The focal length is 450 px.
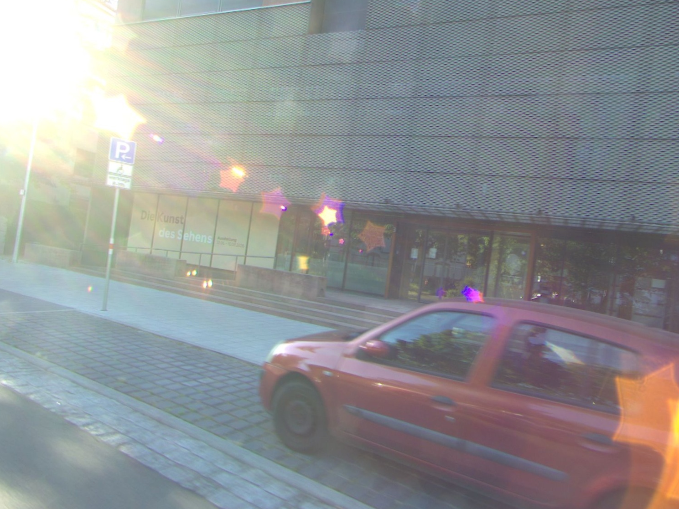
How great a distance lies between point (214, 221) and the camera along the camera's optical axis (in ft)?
58.7

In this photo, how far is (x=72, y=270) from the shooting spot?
16221 millimetres

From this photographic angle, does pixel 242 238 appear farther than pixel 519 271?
Yes

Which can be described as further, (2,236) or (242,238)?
(2,236)

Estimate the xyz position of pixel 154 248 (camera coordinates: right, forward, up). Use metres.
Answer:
(-7.52, 19.17, 0.23)

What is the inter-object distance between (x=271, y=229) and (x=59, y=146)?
13.1 m

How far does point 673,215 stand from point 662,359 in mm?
10110

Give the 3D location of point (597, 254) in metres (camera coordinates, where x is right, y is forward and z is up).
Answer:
(12.36, 20.54, -0.01)

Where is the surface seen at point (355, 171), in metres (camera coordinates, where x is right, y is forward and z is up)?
(0.51, 14.26, 2.53)

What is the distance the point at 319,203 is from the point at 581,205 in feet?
24.3

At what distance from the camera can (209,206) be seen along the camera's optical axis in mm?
18010

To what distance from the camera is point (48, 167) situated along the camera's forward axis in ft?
70.5

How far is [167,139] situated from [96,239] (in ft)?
17.6

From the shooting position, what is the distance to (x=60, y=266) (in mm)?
16638

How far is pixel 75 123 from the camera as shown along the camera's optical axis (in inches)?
1058

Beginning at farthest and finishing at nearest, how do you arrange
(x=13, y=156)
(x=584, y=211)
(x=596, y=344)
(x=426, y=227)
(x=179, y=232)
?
1. (x=13, y=156)
2. (x=179, y=232)
3. (x=426, y=227)
4. (x=584, y=211)
5. (x=596, y=344)

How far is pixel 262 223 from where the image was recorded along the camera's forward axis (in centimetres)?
1677

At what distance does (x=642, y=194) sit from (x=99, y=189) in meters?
19.8

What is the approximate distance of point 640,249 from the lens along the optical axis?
64.6ft

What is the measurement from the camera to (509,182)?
12.2 metres

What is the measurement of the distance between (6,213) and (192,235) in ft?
26.4

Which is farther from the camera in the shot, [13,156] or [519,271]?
[13,156]

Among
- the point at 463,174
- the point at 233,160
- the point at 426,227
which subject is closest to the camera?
the point at 463,174
